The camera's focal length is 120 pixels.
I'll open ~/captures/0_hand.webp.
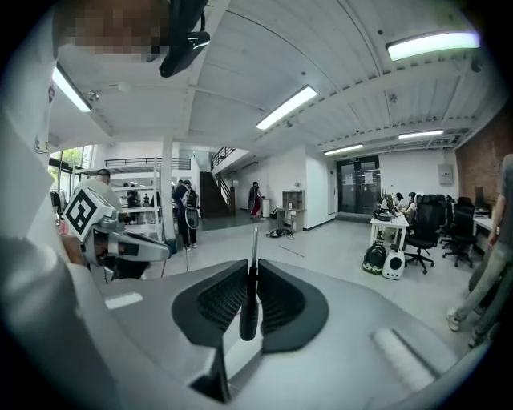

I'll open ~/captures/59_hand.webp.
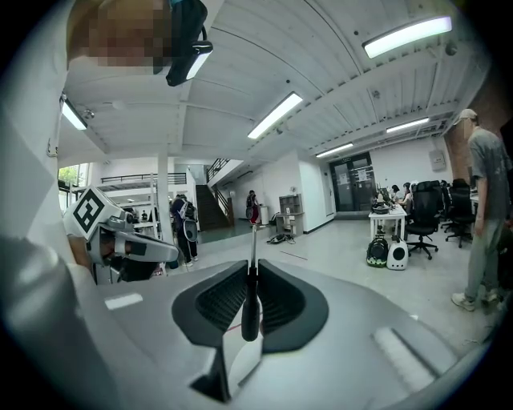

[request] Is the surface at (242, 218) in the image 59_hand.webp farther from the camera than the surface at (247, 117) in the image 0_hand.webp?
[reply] yes
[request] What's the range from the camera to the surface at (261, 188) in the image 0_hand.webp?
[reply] around 5.62 m
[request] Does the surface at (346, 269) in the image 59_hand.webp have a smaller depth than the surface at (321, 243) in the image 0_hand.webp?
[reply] yes
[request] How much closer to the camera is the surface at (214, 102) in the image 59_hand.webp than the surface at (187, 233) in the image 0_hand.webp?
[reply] 1.11 m
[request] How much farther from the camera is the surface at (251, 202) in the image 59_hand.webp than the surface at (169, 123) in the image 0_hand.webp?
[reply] 2.91 m
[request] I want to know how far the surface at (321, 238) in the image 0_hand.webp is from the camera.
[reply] around 3.20 m
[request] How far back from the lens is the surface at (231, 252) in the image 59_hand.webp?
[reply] around 3.21 m
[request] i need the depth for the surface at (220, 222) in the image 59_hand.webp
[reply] around 5.46 m
